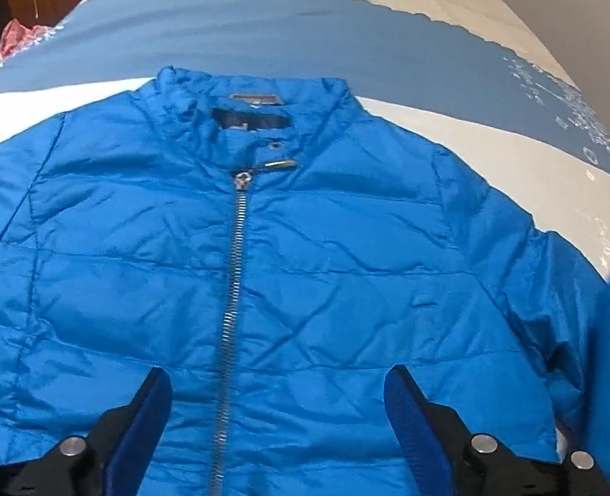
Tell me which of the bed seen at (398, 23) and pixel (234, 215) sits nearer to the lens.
pixel (234, 215)
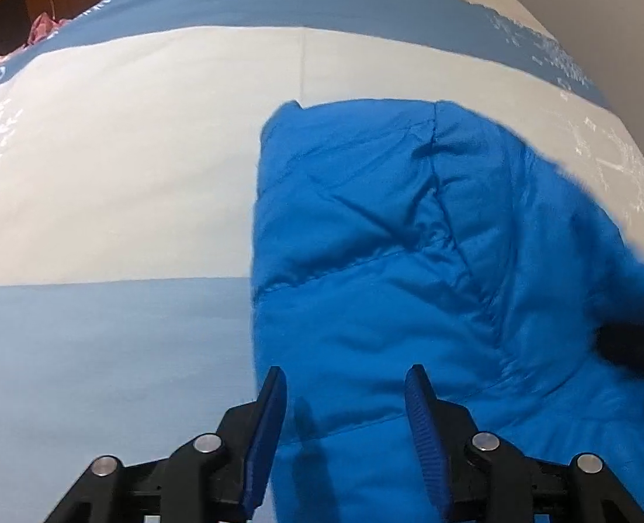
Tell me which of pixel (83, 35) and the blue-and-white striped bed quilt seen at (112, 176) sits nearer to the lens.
blue-and-white striped bed quilt seen at (112, 176)
